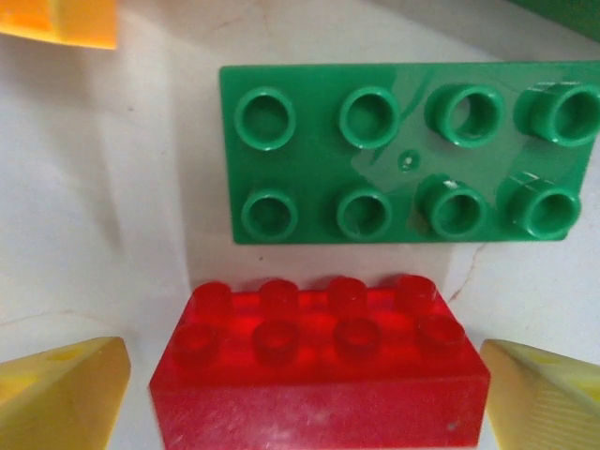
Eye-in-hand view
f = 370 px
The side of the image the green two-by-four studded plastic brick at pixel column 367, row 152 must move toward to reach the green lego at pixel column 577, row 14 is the right.
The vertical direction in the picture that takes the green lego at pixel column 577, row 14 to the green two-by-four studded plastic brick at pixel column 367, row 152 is down.
